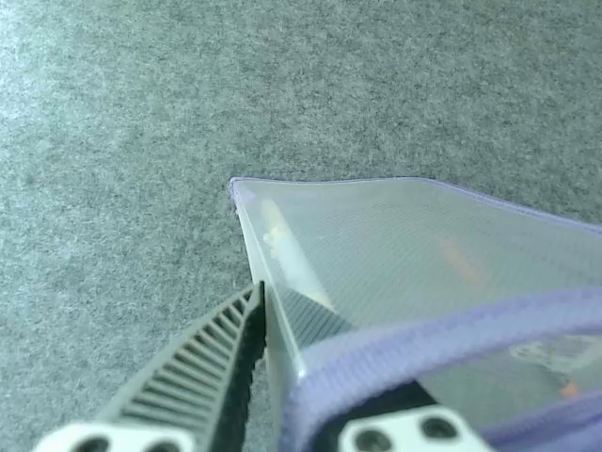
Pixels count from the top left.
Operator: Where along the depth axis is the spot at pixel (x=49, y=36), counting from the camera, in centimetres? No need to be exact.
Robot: About 29 centimetres
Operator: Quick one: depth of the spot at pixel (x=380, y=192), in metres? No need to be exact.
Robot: About 0.26 metres
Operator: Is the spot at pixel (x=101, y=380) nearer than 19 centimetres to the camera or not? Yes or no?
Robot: No
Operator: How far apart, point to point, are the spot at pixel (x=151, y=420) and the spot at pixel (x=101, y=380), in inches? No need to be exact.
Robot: About 7 inches
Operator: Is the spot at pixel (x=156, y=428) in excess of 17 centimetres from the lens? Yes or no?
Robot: No
